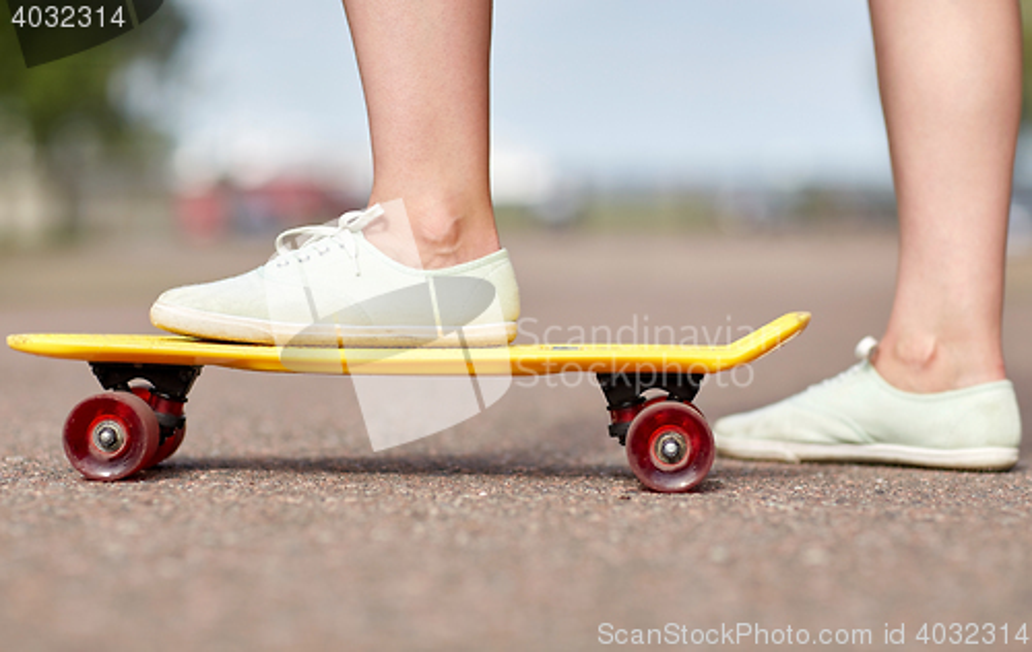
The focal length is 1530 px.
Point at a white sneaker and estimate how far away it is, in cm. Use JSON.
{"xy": [349, 296], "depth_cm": 109.2}
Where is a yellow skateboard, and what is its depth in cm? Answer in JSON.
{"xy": [180, 362], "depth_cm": 107.6}
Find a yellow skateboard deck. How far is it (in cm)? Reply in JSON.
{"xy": [409, 355], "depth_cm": 106.7}
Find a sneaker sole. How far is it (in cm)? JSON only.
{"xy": [325, 333], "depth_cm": 108.3}
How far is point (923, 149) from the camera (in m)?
1.193
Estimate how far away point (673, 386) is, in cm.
108.2
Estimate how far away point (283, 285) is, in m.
1.099
